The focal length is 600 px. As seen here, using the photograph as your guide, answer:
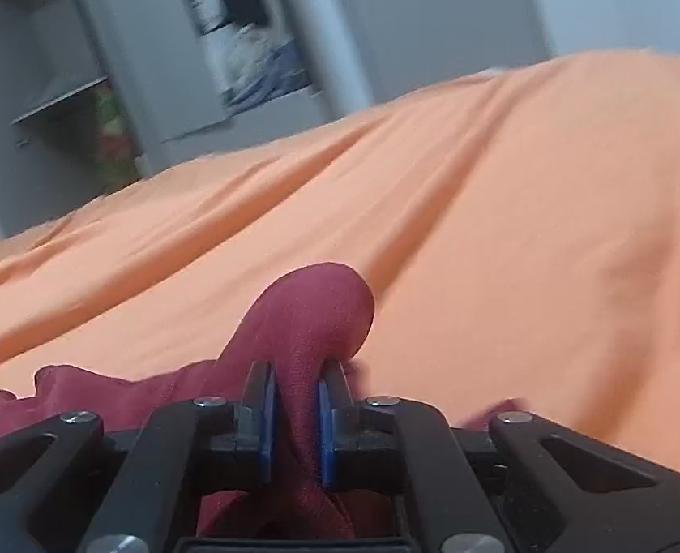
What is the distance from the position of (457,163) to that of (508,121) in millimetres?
104

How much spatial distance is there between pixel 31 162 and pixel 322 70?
1753 mm

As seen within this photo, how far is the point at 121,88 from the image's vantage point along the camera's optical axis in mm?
2559

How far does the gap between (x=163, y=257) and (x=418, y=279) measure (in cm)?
30.5

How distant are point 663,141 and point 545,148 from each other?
109mm

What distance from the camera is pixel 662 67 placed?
0.605 m

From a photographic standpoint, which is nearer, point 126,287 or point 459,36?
point 126,287

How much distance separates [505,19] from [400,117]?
2278mm

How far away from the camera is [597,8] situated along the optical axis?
8.477ft

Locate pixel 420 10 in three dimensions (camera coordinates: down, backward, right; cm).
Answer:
(-124.9, -265.6, 39.4)

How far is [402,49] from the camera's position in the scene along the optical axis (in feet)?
9.003

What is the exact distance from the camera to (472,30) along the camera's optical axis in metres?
2.688

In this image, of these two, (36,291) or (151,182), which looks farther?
(151,182)

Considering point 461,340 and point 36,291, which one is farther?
point 36,291

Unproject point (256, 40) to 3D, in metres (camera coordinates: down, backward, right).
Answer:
(-1.141, -2.772, -0.399)

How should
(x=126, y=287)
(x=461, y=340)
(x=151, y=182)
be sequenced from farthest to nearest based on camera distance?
(x=151, y=182) > (x=126, y=287) > (x=461, y=340)

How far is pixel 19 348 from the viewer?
514mm

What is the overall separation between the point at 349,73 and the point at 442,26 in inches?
19.90

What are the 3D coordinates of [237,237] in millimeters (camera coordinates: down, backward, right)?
(-39, -603, -103)

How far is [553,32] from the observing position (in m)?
2.663

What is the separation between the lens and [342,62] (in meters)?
2.780

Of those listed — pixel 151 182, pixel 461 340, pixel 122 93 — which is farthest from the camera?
pixel 122 93

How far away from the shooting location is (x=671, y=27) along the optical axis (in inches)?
79.95
